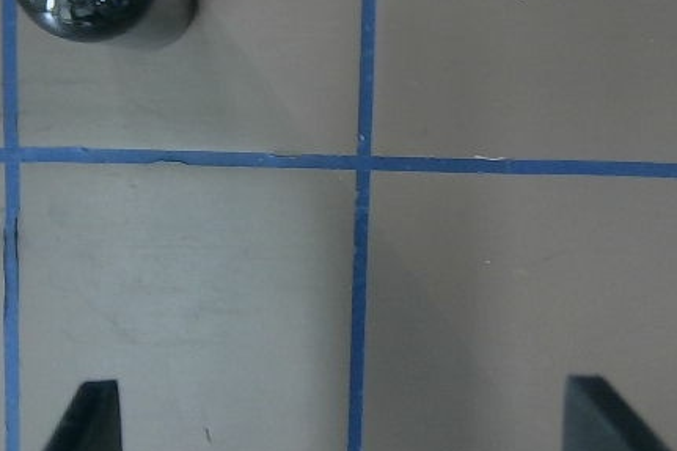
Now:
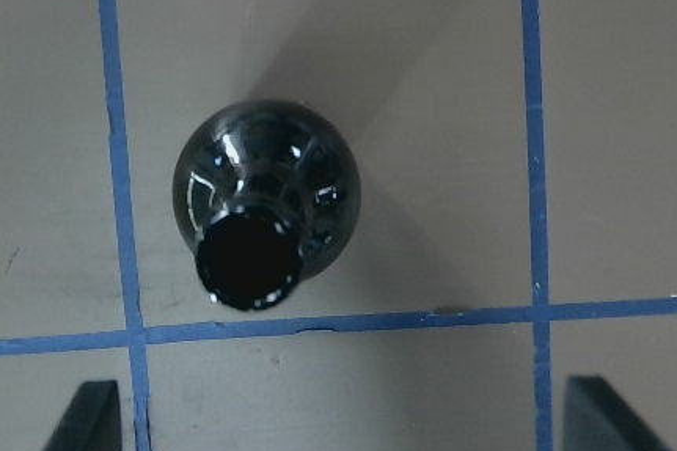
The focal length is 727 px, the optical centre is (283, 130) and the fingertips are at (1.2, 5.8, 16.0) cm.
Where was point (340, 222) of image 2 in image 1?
out of view
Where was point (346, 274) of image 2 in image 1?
[196, 112]
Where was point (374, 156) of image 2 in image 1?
[230, 13]
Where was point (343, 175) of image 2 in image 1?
out of view
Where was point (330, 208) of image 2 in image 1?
out of view
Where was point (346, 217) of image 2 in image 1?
out of view
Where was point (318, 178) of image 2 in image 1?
out of view
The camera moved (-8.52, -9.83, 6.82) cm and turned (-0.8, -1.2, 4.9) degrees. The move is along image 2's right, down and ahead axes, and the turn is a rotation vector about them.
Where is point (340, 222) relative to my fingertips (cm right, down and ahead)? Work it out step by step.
Match in image 1: out of view, so can't triangulate
Depth by eye ≈ 27.5 cm
Right of the camera = (x - centre x) · depth / focal length = (340 - 283) · 27.5 / 727 = 2.2 cm
Down from the camera = (y - centre y) · depth / focal length = (222 - 130) · 27.5 / 727 = 3.5 cm
Offset = (right, down, depth) - fingertips = (2.2, 3.5, 27.5) - (1.2, 5.8, 16.0) = (1.0, -2.3, 11.5) cm
Would the fingertips close on that exact spot? no
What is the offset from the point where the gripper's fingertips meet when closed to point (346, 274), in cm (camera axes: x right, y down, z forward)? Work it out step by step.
Match in image 1: (196, 112)
Lens distortion: small
Corrected for the turn = (196, 112) rotated by (0.8, 1.2, -4.9) degrees = (210, 109)
Shift in y = 109 - 274 = -165 px
Pixels from centre = 109 - 130 = -21 px
Depth = (focal length · move down - pixels from centre · move ahead) / shift = (727 · (-9.83) - (-21) · 6.82) / (-165) = (-7146.41 - (-143.22)) / (-165) = -7003.19 / (-165) = 42.4 cm
Right of the camera = (x - centre x) · depth / focal length = (346 - 283) · 42.4 / 727 = 3.7 cm
Down from the camera = (y - centre y) · depth / focal length = (274 - 130) · 42.4 / 727 = 8.4 cm
Offset = (right, down, depth) - fingertips = (3.7, 8.4, 42.4) - (1.2, 5.8, 16.0) = (2.5, 2.6, 26.4) cm
Would the fingertips close on that exact spot? no
